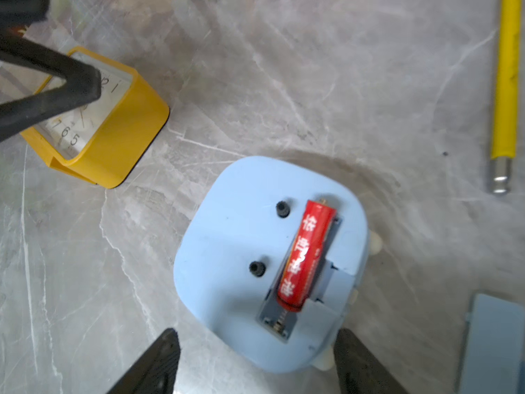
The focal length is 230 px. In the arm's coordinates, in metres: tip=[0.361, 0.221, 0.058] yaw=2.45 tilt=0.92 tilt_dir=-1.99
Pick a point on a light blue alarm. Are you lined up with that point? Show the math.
Light blue alarm: pixel (240, 253)
Where the gripper would land if lowered straight down: (262, 339)
Error right in the picture ≈ -0.011 m
Error up in the picture ≈ 0.037 m
Picture right, in the arm's axes = (cos(yaw), sin(yaw)) = (cos(2.45), sin(2.45)) = (-0.770, 0.638)
Picture up, in the arm's axes = (-sin(yaw), cos(yaw)) = (-0.638, -0.770)
Move = error right * picture right + error up * picture up = -0.011 * (-0.770, 0.638) + 0.037 * (-0.638, -0.770) = (-0.015, -0.036) m
New position = tip + move = (0.361, 0.221) + (-0.015, -0.036) = (0.346, 0.185) m
Length of the move = sqrt((-0.015)^2 + (-0.036)^2) = 0.039 m
Lined up (within 0.02 m)? 0.039 >= 0.02, so no
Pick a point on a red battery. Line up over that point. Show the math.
Red battery: pixel (305, 257)
Where the gripper would land if lowered straight down: (262, 339)
Error right in the picture ≈ 0.022 m
Error up in the picture ≈ 0.031 m
Picture right, in the arm's axes = (cos(yaw), sin(yaw)) = (cos(2.45), sin(2.45)) = (-0.770, 0.638)
Picture up, in the arm's axes = (-sin(yaw), cos(yaw)) = (-0.638, -0.770)
Move = error right * picture right + error up * picture up = 0.022 * (-0.770, 0.638) + 0.031 * (-0.638, -0.770) = (-0.037, -0.010) m
New position = tip + move = (0.361, 0.221) + (-0.037, -0.010) = (0.324, 0.211) m
Length of the move = sqrt((-0.037)^2 + (-0.010)^2) = 0.038 m
Lined up already (within 0.02 m)? 0.038 >= 0.02, so no
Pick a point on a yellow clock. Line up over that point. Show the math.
Yellow clock: pixel (111, 144)
Where the gripper would land if lowered straight down: (262, 339)
Error right in the picture ≈ -0.137 m
Error up in the picture ≈ 0.134 m
Picture right, in the arm's axes = (cos(yaw), sin(yaw)) = (cos(2.45), sin(2.45)) = (-0.770, 0.638)
Picture up, in the arm's axes = (-sin(yaw), cos(yaw)) = (-0.638, -0.770)
Move = error right * picture right + error up * picture up = -0.137 * (-0.770, 0.638) + 0.134 * (-0.638, -0.770) = (0.020, -0.191) m
New position = tip + move = (0.361, 0.221) + (0.020, -0.191) = (0.381, 0.030) m
Length of the move = sqrt(0.020^2 + (-0.191)^2) = 0.192 m
Lined up already (within 0.02 m)? 0.192 >= 0.02, so no
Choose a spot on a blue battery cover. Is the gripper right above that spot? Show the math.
Blue battery cover: pixel (492, 357)
Where the gripper would land if lowered straight down: (262, 339)
Error right in the picture ≈ 0.095 m
Error up in the picture ≈ -0.006 m
Picture right, in the arm's axes = (cos(yaw), sin(yaw)) = (cos(2.45), sin(2.45)) = (-0.770, 0.638)
Picture up, in the arm's axes = (-sin(yaw), cos(yaw)) = (-0.638, -0.770)
Move = error right * picture right + error up * picture up = 0.095 * (-0.770, 0.638) + (-0.006) * (-0.638, -0.770) = (-0.069, 0.065) m
New position = tip + move = (0.361, 0.221) + (-0.069, 0.065) = (0.292, 0.286) m
Length of the move = sqrt((-0.069)^2 + 0.065^2) = 0.095 m
Lined up (within 0.02 m)? 0.095 >= 0.02, so no
